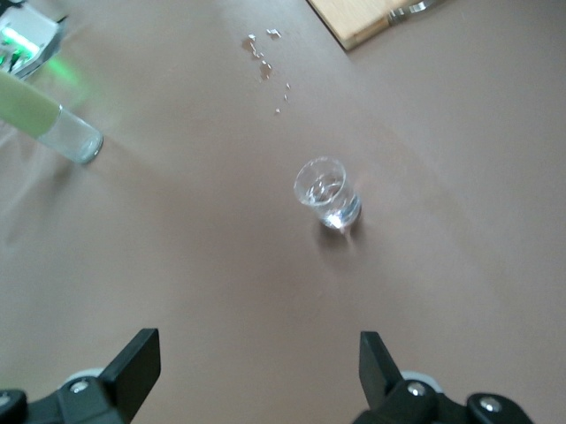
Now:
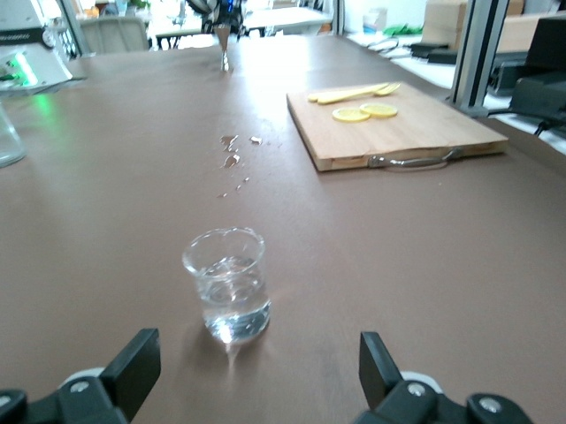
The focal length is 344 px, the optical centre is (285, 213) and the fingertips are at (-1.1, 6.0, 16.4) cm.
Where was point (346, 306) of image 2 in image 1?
[409, 175]
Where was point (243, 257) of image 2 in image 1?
[330, 176]
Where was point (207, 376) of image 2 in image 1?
[338, 250]
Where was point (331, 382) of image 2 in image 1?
[420, 235]
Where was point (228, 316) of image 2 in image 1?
[334, 212]
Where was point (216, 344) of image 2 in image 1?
[333, 230]
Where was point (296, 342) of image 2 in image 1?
[384, 212]
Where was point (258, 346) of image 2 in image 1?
[360, 222]
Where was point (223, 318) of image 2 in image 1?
[331, 215]
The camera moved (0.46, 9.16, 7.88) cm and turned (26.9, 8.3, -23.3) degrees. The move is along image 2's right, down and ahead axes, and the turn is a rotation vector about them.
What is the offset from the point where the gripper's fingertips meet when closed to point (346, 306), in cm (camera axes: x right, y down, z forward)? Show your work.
In image 1: (409, 175)
Lens distortion: small
Corrected for the turn = (409, 175) rotated by (-26.9, -8.3, 23.3) degrees = (335, 383)
Shift in y = 383 - 306 = 77 px
Pixels from centre = 383 - 213 = 170 px
Depth = (focal length * move down - pixels from centre * move ahead) / shift = (344 * 9.16 - 170 * 7.88) / 77 = (3151.04 - 1339.6) / 77 = 1811.44 / 77 = 23.5 cm
Right of the camera = (x - centre x) * depth / focal length = (346 - 285) * 23.5 / 344 = 4.2 cm
Down from the camera = (y - centre y) * depth / focal length = (306 - 213) * 23.5 / 344 = 6.4 cm
Offset = (right, down, depth) - fingertips = (4.2, 6.4, 23.5) - (-1.1, 6.0, 16.4) = (5.3, 0.4, 7.1) cm
Is that point where the fingertips would close? no
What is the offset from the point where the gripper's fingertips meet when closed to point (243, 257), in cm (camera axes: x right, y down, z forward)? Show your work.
In image 1: (330, 176)
Lens distortion: small
Corrected for the turn = (330, 176) rotated by (-26.9, -8.3, 23.3) degrees = (259, 351)
Shift in y = 351 - 257 = 94 px
Pixels from centre = 351 - 213 = 138 px
Depth = (focal length * move down - pixels from centre * move ahead) / shift = (344 * 9.16 - 138 * 7.88) / 94 = (3151.04 - 1087.44) / 94 = 2063.6 / 94 = 22.0 cm
Right of the camera = (x - centre x) * depth / focal length = (243 - 285) * 22.0 / 344 = -2.7 cm
Down from the camera = (y - centre y) * depth / focal length = (257 - 213) * 22.0 / 344 = 2.8 cm
Offset = (right, down, depth) - fingertips = (-2.7, 2.8, 22.0) - (-1.1, 6.0, 16.4) = (-1.6, -3.2, 5.6) cm
Is that point where the fingertips would close? no
